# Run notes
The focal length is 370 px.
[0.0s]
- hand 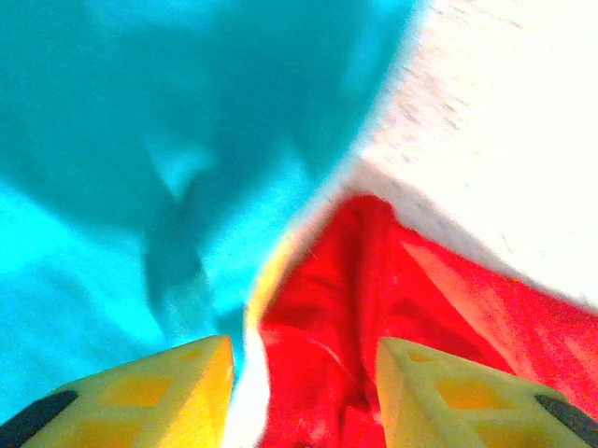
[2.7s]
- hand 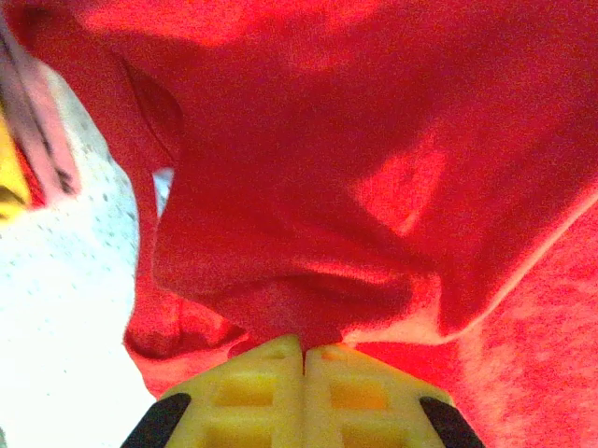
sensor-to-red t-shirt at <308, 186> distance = 12 centimetres
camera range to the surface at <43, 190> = 15 centimetres
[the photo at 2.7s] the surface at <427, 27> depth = 11 centimetres
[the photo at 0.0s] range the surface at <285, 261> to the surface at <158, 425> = 13 centimetres
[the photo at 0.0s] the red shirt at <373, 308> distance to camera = 16 centimetres
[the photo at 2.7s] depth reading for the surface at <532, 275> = 12 centimetres
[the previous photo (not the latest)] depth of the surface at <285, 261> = 18 centimetres
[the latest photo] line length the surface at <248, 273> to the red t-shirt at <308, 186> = 3 centimetres
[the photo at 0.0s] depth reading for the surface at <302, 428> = 18 centimetres
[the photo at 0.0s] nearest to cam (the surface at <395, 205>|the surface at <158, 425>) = the surface at <158, 425>
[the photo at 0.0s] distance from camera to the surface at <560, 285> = 20 centimetres
